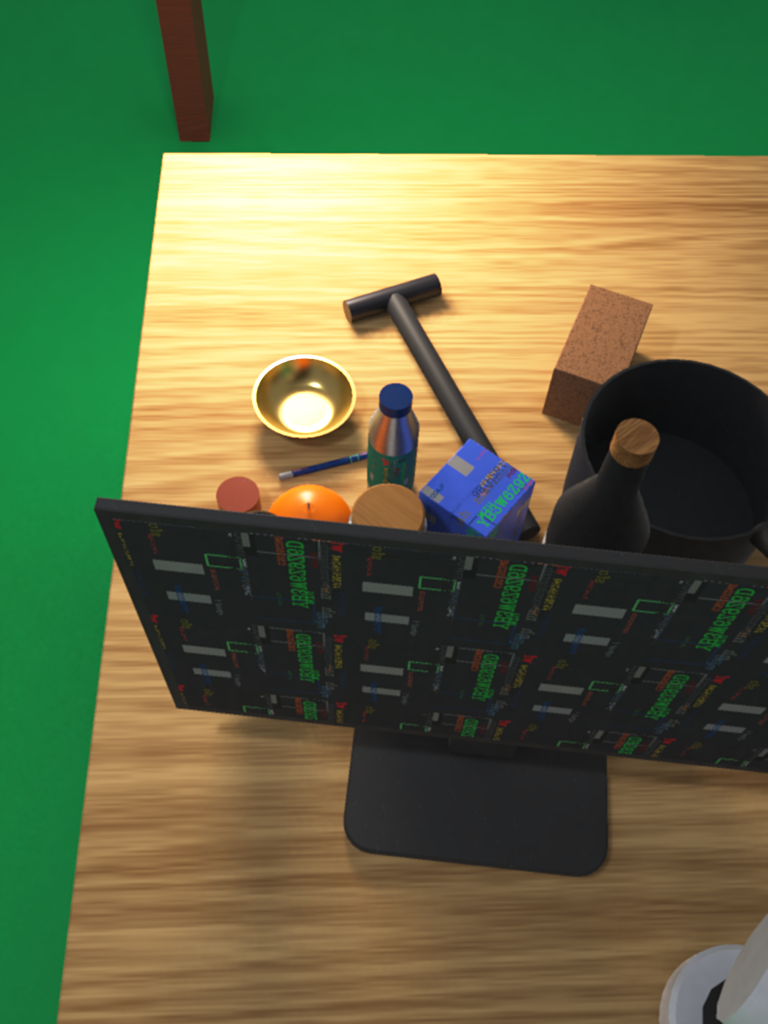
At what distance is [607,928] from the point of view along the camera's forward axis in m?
0.811

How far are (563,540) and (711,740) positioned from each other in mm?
184

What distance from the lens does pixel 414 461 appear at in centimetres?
96.4

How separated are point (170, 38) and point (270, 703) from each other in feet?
6.856

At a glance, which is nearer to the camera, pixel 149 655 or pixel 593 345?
pixel 149 655

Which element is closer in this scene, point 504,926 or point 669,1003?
point 669,1003

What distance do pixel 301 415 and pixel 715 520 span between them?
433 mm

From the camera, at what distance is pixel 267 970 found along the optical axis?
0.788 m

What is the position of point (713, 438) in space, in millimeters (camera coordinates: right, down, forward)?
(337, -75, 1035)

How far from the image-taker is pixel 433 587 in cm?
59.0

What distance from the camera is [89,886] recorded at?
816 millimetres

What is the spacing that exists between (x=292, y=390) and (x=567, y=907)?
57.2 cm

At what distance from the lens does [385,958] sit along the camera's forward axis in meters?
0.795

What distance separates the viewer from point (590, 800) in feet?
2.801

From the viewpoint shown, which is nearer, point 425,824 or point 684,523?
point 425,824

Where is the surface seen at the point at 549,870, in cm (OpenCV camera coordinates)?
(13.5, 29.2, 82.4)

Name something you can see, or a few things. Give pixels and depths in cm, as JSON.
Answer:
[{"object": "box", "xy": [595, 351], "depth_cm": 102.3}, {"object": "hammer", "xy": [427, 358], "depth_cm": 107.7}]

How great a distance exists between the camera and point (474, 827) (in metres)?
0.839
